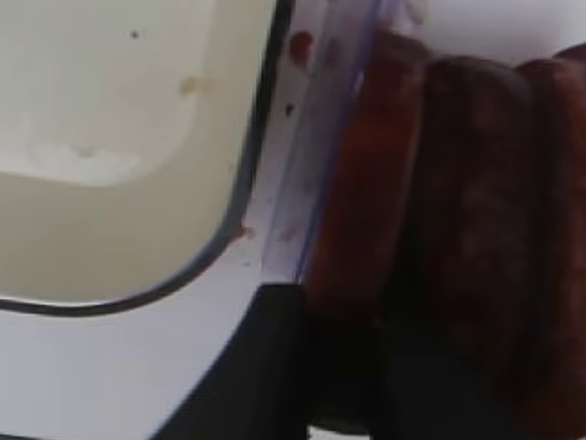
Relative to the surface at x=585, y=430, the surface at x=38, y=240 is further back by 4.2cm.
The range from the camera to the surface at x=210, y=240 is 14.9cm.
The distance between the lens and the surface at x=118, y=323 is 19.2cm.
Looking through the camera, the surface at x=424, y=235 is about 11.3cm away.
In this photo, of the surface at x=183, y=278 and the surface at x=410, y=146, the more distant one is the surface at x=183, y=278.
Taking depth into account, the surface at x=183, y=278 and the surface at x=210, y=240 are 0.8cm apart.
